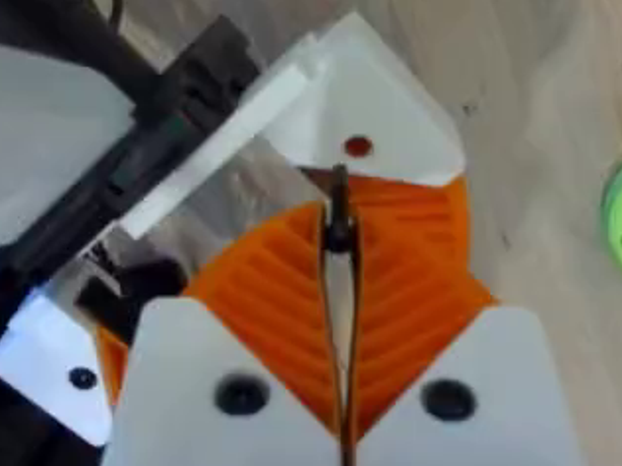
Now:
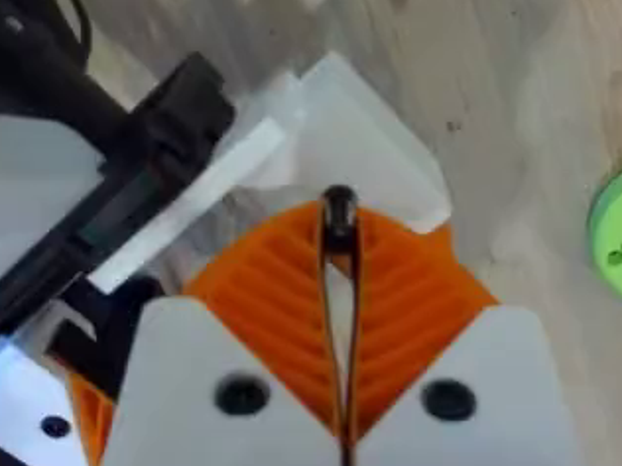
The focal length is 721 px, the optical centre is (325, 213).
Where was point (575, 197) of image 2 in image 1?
[589, 180]
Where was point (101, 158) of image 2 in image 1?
[131, 104]
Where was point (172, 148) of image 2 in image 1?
[200, 94]
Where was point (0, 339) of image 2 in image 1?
[32, 290]
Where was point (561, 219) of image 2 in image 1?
[575, 202]
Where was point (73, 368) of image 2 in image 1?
[101, 322]
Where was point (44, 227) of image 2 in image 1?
[78, 165]
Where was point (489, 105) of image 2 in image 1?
[504, 87]
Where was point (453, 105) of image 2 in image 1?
[469, 87]
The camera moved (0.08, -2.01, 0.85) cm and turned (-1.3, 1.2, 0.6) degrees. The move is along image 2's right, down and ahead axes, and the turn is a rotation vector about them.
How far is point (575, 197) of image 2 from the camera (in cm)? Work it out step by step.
In image 1: (589, 180)
Lens distortion: small
With the camera's turn undone = (589, 180) rotated by (1.3, -1.2, -0.6) degrees = (572, 161)
Shift in y = 161 - 197 = -36 px
Pixels from centre = 161 - 213 = -52 px
Depth = (focal length * move down - pixels from centre * move ahead) / shift = (721 * (-2.01) - (-52) * 0.85) / (-36) = (-1449.21 - (-44.2)) / (-36) = -1405.01 / (-36) = 39.0 cm
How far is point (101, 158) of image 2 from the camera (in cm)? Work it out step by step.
In image 1: (131, 104)
Lens distortion: small
With the camera's turn undone = (131, 104) rotated by (1.3, -1.2, -0.6) degrees = (113, 89)
Shift in y = 89 - 158 = -69 px
Pixels from centre = 89 - 213 = -124 px
Depth = (focal length * move down - pixels from centre * move ahead) / shift = (721 * (-2.01) - (-124) * 0.85) / (-69) = (-1449.21 - (-105.4)) / (-69) = -1343.81 / (-69) = 19.5 cm
